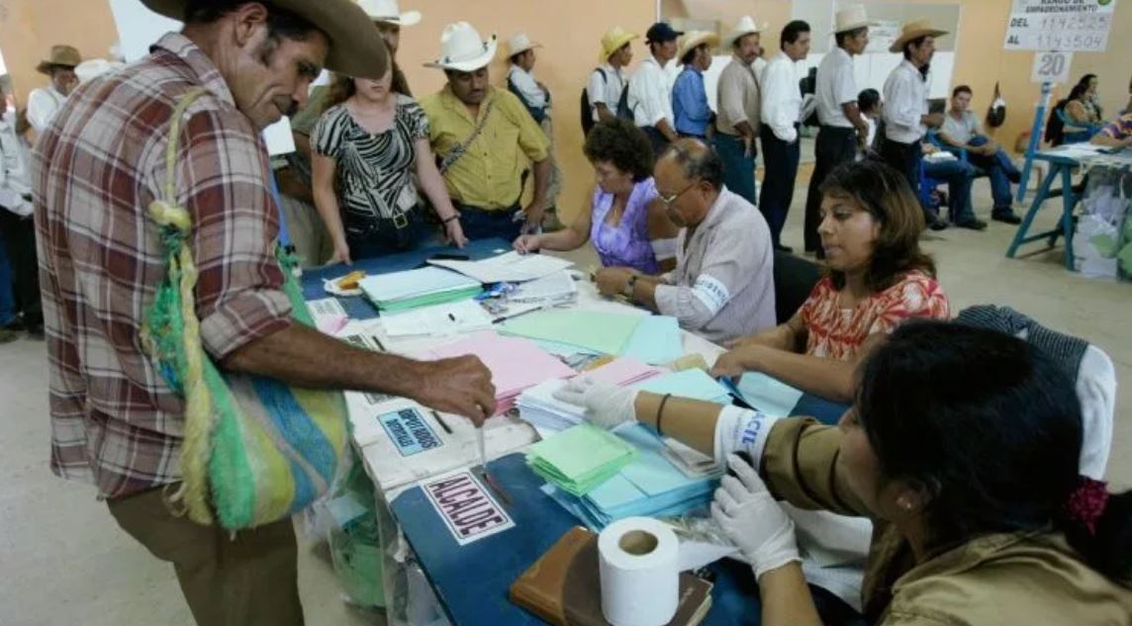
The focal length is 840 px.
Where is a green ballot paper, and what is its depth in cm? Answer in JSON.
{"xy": [580, 458], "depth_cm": 147.5}
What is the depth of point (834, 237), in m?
1.938
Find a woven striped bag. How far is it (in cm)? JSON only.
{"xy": [234, 411], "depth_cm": 121.0}
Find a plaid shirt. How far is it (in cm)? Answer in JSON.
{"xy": [132, 258], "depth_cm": 119.3}
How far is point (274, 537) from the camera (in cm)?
155.7
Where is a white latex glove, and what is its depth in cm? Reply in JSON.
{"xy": [754, 518], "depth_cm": 129.2}
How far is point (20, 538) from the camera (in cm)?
271.3
